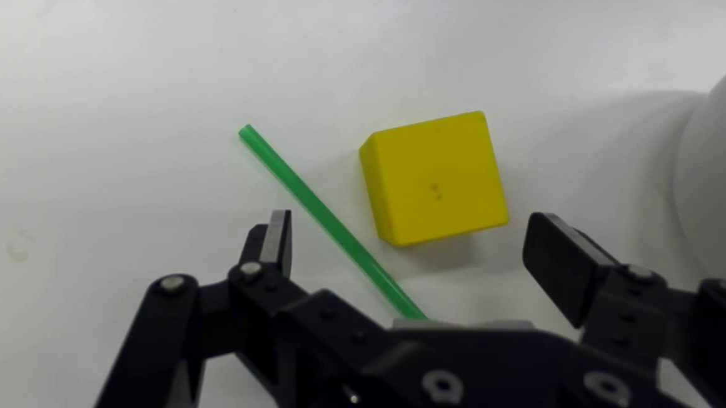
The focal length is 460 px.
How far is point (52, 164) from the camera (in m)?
0.241
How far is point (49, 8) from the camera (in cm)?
24.5
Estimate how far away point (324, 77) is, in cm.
24.6
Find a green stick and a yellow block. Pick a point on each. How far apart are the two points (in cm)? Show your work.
Green stick: at (334, 227), depth ≈ 24.1 cm
Yellow block: at (439, 180), depth ≈ 19.4 cm
Gap in the image plane ≈ 5.0 cm
Depth gap = 24.1 - 19.4 = 4.7 cm
Straight-line distance = √(gap in the image plane² + depth gap²) = √(5.0² + 4.7²) = 6.9 cm
